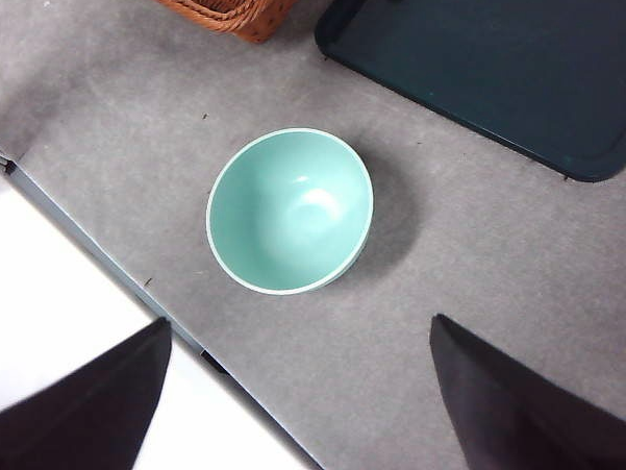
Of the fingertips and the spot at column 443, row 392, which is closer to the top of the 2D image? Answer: the fingertips
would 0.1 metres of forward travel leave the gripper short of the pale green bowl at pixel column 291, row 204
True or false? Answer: true
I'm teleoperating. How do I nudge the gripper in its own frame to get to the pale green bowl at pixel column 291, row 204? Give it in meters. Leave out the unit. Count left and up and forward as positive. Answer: +0.008, -0.054, +0.252
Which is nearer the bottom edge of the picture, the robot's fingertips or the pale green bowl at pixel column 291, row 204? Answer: the robot's fingertips
